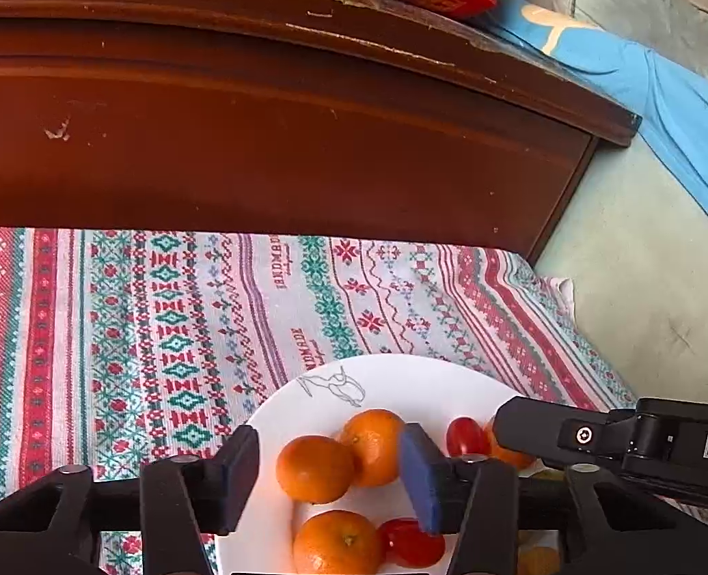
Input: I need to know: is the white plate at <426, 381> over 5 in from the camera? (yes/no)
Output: Yes.
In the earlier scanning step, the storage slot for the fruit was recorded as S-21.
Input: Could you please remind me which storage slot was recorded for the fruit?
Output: The storage slot recorded for the fruit was S-21.
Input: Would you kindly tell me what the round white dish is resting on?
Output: On a patterned cloth
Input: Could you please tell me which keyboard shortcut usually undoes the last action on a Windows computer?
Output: Ctrl+Z
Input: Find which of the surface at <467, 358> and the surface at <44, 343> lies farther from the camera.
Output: Looking at the surface at <467, 358> and the surface at <44, 343>, the one further back is the surface at <467, 358>.
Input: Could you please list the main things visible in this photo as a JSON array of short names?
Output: ["orange fruits", "small red fruits", "white plate", "patterned cloth", "brown furniture panel", "light blue cloth", "black gripper"]
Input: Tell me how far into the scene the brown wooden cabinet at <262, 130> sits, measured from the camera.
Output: The depth of the brown wooden cabinet at <262, 130> is 11.0 in.
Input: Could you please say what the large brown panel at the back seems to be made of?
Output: Varnished wood
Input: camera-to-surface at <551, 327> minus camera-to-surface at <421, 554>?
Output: The additional distance from the camera to the surface at <551, 327>, beyond the surface at <421, 554>, is 7.3 in.
